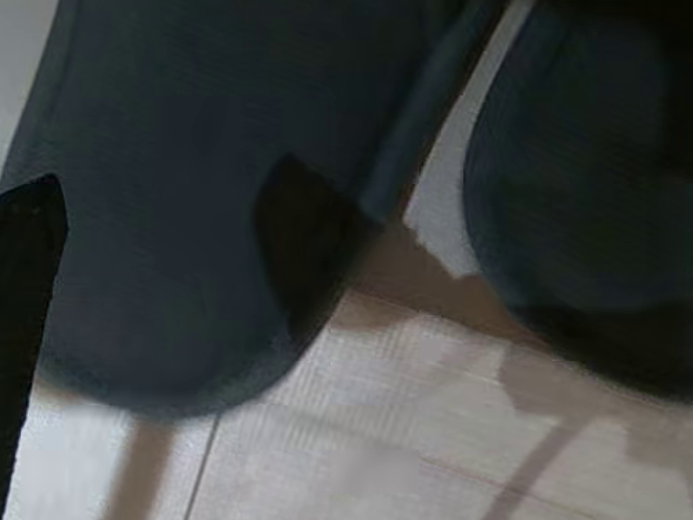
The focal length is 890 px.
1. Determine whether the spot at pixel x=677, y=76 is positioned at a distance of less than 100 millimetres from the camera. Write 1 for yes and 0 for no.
0
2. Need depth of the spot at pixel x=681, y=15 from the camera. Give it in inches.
6.9 inches from the camera.
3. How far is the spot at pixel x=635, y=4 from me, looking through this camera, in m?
The depth is 0.176 metres.
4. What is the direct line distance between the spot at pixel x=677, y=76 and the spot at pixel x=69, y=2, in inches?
5.0 inches
